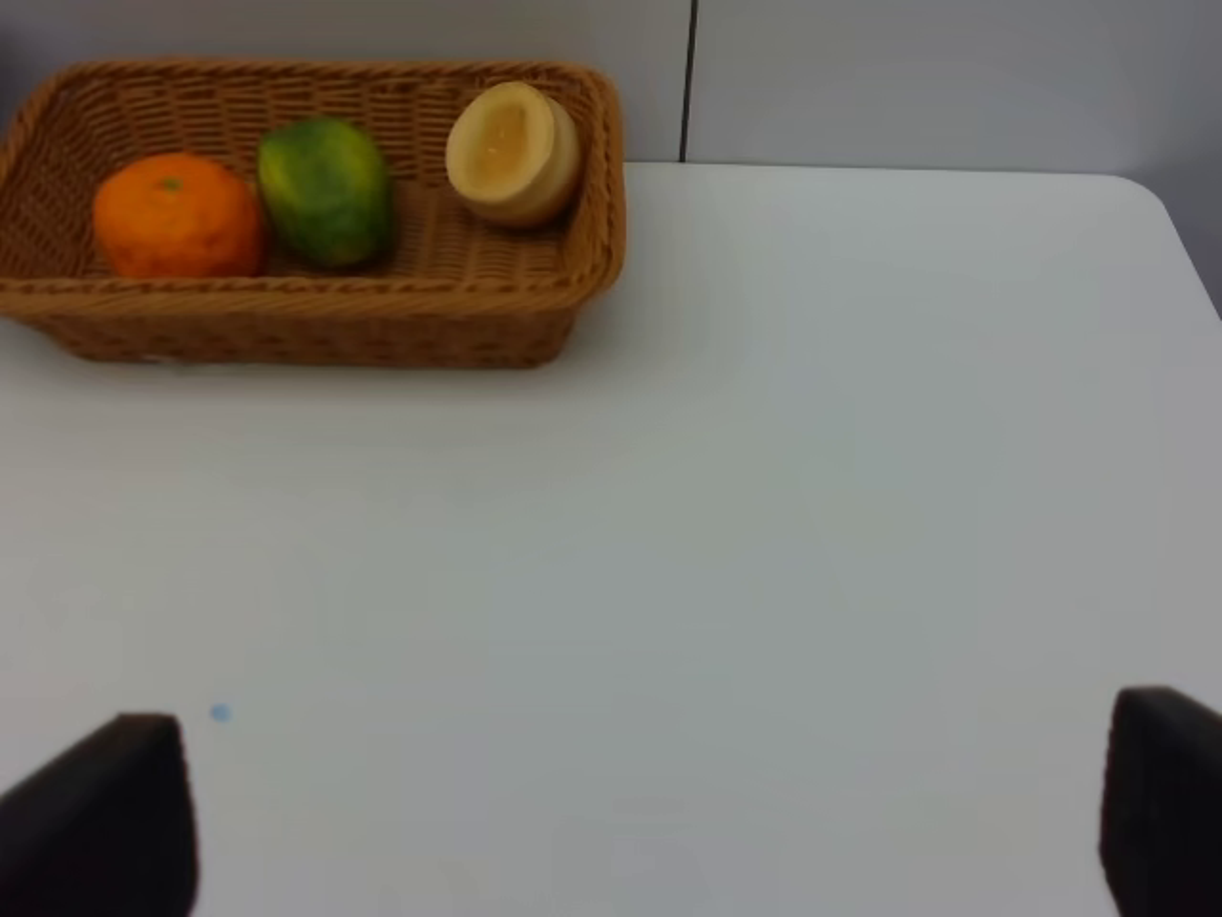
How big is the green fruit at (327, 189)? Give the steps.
Actual size ≈ 6.9 cm
Edge pixels: (304, 120), (352, 263)
Size in pixels = √((352 − 304)² + (263 − 120)²) = 151 px
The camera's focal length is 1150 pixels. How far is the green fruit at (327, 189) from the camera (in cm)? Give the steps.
Depth = focal length × actual size ÷ size in pixels = 1150 × 6.9 ÷ 151 = 52.5 cm
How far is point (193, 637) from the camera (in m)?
0.435
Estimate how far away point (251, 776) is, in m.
0.398
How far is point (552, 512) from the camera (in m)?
0.478
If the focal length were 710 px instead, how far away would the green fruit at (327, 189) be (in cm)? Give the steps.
Depth = focal length × actual size ÷ size in pixels = 710 × 6.9 ÷ 151 = 32.4 cm
